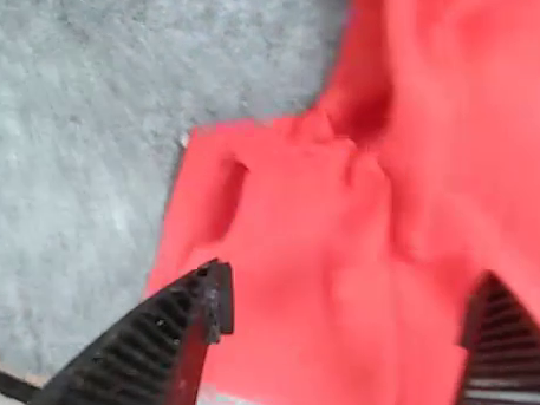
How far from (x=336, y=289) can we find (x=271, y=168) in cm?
5.0

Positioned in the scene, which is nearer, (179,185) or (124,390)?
(124,390)

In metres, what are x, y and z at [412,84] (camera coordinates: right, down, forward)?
(0.041, -0.034, 0.154)

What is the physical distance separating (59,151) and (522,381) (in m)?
0.15

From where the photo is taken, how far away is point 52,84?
6.48 inches

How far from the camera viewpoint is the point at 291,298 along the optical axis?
0.646 ft

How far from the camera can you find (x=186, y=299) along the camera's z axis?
0.383ft

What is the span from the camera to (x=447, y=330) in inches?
7.58

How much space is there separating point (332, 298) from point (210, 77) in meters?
0.09

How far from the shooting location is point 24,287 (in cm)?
20.0

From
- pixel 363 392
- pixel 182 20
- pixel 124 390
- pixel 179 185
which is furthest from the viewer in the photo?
pixel 363 392

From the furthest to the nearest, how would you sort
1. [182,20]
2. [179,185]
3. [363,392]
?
1. [363,392]
2. [179,185]
3. [182,20]

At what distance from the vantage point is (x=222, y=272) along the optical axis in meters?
0.13

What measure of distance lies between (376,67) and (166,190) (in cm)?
8.0

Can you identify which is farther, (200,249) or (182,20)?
(200,249)

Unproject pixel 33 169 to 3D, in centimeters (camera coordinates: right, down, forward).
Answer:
(-7.8, -1.1, 17.8)

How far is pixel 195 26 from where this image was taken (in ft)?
0.52

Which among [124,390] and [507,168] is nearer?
[124,390]

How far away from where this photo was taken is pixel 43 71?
16.2 cm

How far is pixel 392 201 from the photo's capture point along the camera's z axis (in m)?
0.18

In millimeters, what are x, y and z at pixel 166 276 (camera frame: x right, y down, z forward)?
(-39, 28, 199)

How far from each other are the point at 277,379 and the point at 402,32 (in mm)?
138

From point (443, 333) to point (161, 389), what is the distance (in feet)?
0.43
